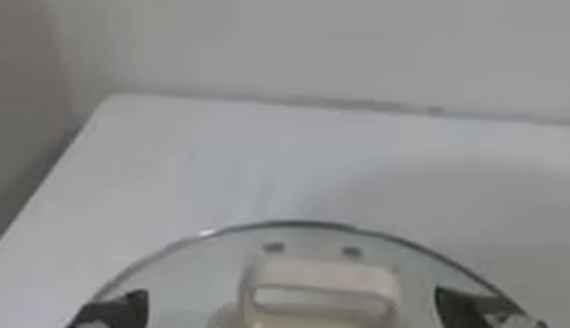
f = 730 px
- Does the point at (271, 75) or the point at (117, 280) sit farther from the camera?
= point at (271, 75)
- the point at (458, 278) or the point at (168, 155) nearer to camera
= point at (458, 278)
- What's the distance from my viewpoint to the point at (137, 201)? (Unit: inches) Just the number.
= 22.2
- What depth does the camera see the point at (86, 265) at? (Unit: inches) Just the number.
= 19.3
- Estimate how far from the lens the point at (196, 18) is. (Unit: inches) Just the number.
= 28.1
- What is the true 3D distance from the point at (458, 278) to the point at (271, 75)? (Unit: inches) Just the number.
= 12.6
